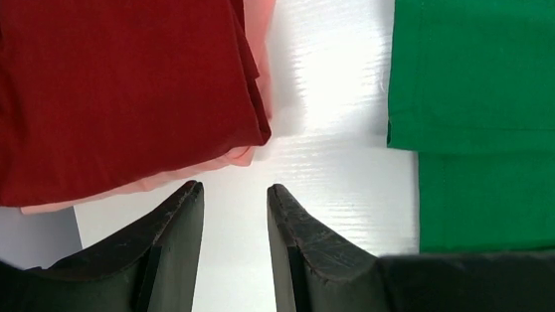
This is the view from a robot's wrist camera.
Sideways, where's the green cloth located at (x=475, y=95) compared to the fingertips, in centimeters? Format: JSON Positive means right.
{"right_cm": 13.8}
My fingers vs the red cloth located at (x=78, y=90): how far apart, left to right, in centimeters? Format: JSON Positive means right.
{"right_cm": -10.5}
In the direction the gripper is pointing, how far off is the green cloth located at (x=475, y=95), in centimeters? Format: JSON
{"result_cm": 8.1}
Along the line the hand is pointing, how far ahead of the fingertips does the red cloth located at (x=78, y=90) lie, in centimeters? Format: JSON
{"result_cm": 10.7}
